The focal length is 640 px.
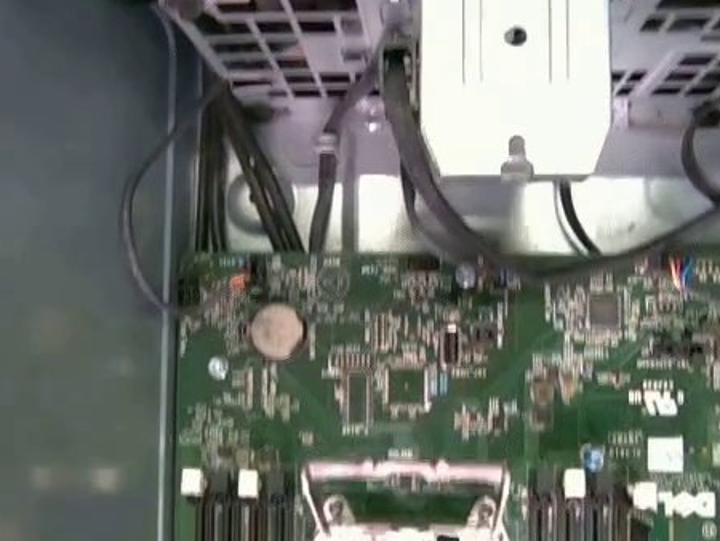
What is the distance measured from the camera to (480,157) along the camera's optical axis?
0.529ft

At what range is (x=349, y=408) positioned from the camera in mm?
238

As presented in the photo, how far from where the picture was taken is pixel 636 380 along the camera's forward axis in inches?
9.00

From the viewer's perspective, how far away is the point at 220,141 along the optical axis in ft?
0.882

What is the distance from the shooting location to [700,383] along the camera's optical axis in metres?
0.226

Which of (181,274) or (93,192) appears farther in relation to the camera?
(181,274)

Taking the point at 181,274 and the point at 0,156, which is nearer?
the point at 0,156

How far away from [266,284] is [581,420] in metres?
0.129

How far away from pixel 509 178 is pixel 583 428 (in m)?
0.113

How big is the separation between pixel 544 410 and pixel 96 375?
0.154 metres

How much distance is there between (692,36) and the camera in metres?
0.196

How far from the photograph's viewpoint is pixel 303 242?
263 millimetres

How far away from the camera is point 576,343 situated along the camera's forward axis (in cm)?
23.2

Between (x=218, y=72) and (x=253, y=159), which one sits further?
(x=253, y=159)

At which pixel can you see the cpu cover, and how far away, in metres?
(447, 471), 0.231 metres

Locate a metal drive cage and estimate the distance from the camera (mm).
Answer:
(511, 48), 163 mm

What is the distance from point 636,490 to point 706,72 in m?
0.148

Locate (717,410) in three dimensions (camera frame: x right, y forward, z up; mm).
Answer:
(132, 224, -52)

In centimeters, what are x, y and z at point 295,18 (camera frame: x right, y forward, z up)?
(-1.9, 19.6, 7.5)
